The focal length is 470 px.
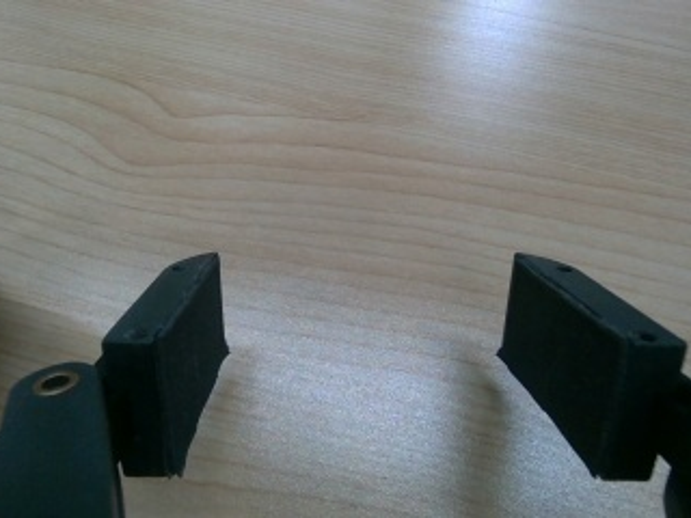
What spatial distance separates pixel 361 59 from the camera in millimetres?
181

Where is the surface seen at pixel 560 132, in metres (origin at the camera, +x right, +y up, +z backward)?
(0.073, 0.043, -0.163)

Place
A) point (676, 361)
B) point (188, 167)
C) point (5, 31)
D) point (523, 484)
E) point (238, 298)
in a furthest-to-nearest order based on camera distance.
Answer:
1. point (5, 31)
2. point (188, 167)
3. point (238, 298)
4. point (523, 484)
5. point (676, 361)

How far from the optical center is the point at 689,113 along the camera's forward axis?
6.73 inches

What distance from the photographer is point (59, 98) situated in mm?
163

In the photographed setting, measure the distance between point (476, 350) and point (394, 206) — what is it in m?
0.049

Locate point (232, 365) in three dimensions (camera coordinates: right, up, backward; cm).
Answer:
(-2.7, -2.6, -11.2)

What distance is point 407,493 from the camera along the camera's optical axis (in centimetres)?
9.9

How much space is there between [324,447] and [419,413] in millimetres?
23

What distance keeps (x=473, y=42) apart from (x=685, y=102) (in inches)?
3.11

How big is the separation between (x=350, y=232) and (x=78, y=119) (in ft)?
0.342

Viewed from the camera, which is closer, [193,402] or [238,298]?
[193,402]

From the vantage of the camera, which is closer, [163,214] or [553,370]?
[553,370]

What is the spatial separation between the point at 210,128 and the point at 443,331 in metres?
0.102

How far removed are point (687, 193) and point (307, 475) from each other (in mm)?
142

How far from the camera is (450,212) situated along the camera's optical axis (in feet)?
0.464

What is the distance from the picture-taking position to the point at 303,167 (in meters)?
0.149

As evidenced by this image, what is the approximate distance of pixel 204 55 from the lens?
0.590 ft

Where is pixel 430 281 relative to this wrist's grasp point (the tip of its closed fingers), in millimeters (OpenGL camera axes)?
(19, 0, -15)

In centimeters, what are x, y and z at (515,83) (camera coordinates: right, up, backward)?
(6.3, 6.5, -17.7)

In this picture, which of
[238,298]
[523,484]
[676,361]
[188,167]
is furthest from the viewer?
[188,167]

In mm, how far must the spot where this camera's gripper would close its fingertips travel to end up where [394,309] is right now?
15

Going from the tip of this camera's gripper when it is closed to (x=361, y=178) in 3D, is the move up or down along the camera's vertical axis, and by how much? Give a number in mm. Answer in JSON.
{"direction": "up", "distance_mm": 32}

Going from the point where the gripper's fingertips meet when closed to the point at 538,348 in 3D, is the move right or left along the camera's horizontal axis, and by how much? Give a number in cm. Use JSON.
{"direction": "right", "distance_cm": 3.1}

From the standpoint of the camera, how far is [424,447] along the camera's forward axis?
0.104 meters

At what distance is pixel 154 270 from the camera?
0.413 ft

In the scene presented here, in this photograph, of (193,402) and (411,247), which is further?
(411,247)
